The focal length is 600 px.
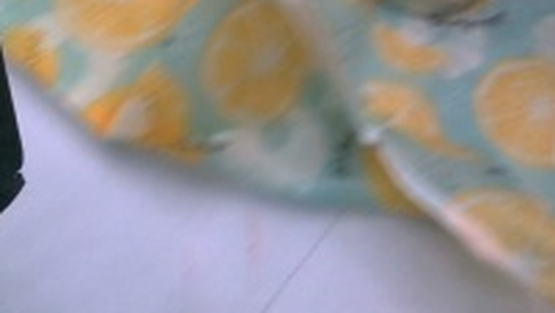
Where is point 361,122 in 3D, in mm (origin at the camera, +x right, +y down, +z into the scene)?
(28, -12, 203)

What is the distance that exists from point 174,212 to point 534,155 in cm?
14.8

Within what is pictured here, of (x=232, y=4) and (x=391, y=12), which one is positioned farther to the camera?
(x=391, y=12)

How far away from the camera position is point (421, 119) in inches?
9.65

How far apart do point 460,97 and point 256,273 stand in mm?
114

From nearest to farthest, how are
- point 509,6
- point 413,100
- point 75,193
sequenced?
point 75,193, point 413,100, point 509,6

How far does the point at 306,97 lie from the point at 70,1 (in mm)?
103

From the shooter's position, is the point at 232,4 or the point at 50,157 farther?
the point at 50,157

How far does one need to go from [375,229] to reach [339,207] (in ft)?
0.051

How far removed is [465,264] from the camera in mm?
227

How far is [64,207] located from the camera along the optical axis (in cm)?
21.2

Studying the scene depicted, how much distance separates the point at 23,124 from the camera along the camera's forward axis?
0.219m

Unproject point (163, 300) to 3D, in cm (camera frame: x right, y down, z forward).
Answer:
(-3.9, 4.9, 20.7)

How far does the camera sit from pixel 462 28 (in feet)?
0.870

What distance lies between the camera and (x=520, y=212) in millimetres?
201

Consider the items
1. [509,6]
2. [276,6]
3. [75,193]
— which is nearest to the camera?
[276,6]

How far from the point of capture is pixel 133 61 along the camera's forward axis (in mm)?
222

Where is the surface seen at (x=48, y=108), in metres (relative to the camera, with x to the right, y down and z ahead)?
(-0.086, -0.018, 0.223)

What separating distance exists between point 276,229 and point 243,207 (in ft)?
0.047

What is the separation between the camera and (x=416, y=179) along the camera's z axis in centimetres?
20.0

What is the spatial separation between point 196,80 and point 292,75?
0.116ft

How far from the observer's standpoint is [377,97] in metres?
0.245

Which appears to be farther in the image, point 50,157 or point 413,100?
point 413,100
